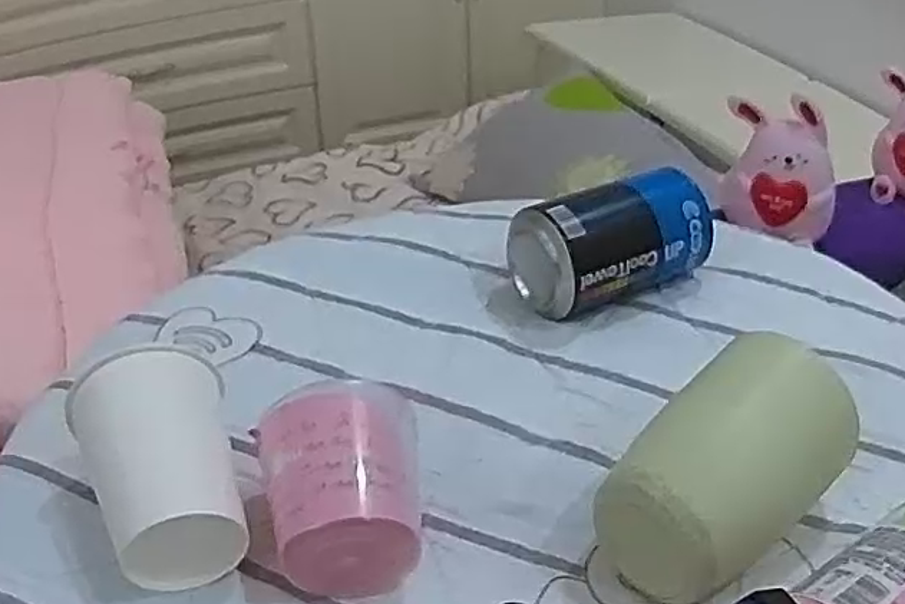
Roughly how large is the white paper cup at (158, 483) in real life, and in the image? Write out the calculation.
Actual size ≈ 10.4 cm
Edges: (135, 347), (177, 592)
Size in pixels = √((177 - 135)² + (592 - 347)²) = 249 px
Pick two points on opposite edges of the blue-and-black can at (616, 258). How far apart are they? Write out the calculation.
Actual size ≈ 6.1 cm
Edges: (592, 191), (630, 295)
Size in pixels = √((630 - 592)² + (295 - 191)²) = 111 px
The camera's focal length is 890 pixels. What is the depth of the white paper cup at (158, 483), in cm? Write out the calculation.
Depth = focal length · actual size / size in pixels = 890 · 10.4 / 249 = 37.2 cm
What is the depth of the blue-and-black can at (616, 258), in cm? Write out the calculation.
Depth = focal length · actual size / size in pixels = 890 · 6.1 / 111 = 48.9 cm
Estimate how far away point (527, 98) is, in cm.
148.6
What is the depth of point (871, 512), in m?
0.344
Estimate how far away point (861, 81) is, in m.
1.337
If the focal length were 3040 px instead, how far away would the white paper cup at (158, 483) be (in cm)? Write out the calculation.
Depth = focal length · actual size / size in pixels = 3040 · 10.4 / 249 = 127.0 cm
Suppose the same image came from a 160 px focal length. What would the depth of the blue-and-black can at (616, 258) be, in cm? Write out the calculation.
Depth = focal length · actual size / size in pixels = 160 · 6.1 / 111 = 8.8 cm
